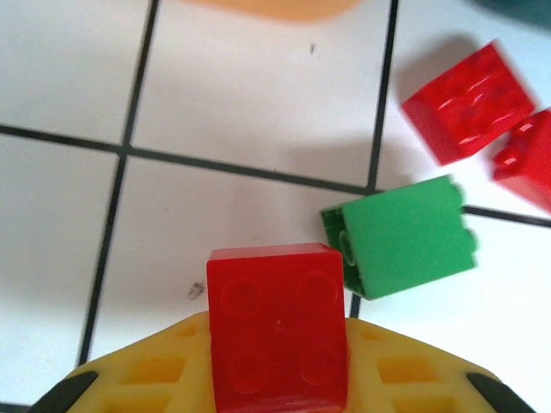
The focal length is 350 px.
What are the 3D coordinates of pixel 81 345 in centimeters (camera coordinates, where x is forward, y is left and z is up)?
(12.7, 7.3, -5.2)

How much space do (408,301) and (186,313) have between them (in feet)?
0.291

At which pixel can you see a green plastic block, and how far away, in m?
(401, 234), 0.111 m

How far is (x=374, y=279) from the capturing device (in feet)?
0.356

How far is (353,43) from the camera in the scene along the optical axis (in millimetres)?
148

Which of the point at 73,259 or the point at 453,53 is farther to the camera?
the point at 453,53

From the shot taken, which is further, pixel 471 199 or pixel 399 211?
pixel 471 199

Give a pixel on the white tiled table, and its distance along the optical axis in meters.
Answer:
(212, 111), 0.139 meters

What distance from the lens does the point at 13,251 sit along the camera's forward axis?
5.02 inches

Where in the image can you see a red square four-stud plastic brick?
[275,304]

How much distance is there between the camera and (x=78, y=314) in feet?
0.420

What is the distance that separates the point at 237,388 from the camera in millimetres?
62

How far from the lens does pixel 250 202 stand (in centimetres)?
13.8

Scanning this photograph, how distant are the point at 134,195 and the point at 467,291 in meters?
0.140

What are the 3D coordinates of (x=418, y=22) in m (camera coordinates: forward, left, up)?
(0.152, -0.063, 0.080)

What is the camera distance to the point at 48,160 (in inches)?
5.18

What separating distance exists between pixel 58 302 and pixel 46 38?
0.338 ft

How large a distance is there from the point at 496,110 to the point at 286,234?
0.092 meters

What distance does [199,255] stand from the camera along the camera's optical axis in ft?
0.440
